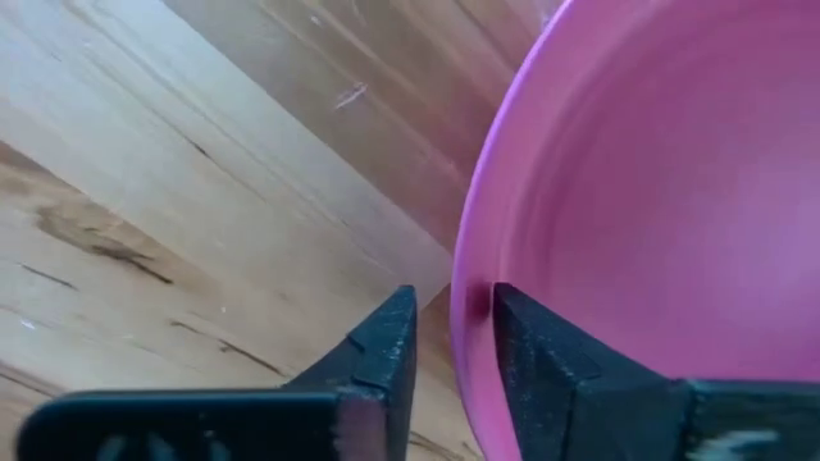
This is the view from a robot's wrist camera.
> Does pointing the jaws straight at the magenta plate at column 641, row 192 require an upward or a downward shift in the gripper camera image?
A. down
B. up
B
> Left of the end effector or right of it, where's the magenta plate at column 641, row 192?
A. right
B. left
A
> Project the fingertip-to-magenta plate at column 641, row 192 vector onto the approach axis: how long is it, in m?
0.012m
